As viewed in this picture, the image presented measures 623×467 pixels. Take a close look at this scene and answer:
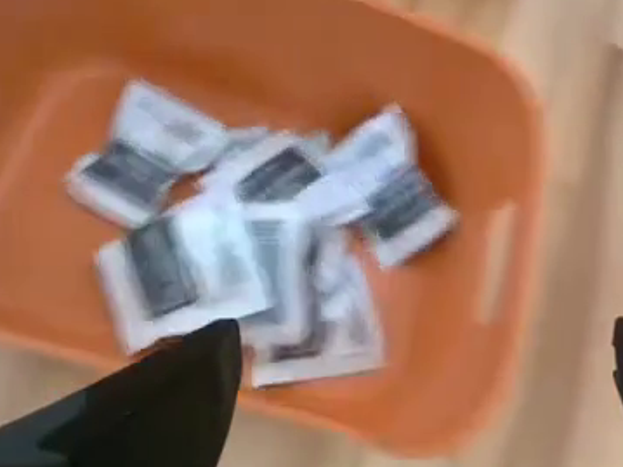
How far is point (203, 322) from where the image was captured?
21.1 centimetres

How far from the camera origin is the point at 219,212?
8.61 inches

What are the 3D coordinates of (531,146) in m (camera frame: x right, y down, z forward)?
(0.078, -0.031, 0.191)

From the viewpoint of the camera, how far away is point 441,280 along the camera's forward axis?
0.756 feet

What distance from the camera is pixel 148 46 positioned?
0.790 feet

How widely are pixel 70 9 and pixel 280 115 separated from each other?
0.088 meters

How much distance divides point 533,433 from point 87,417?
214 millimetres

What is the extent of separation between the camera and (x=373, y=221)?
0.239 meters

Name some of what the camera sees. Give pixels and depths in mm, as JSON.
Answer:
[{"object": "orange bin", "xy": [28, 37], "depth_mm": 222}]

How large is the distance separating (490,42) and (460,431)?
22.4cm

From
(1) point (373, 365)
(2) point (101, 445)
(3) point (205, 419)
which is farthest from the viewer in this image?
(1) point (373, 365)

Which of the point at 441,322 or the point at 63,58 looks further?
the point at 63,58

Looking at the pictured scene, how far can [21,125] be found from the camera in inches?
9.19

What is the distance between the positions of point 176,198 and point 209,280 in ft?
0.136

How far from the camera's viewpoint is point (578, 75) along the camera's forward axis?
0.991 feet

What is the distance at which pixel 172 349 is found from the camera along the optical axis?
9.1 cm

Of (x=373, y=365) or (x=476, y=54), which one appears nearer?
(x=476, y=54)

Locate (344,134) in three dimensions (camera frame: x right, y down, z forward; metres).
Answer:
(0.015, -0.044, 0.250)
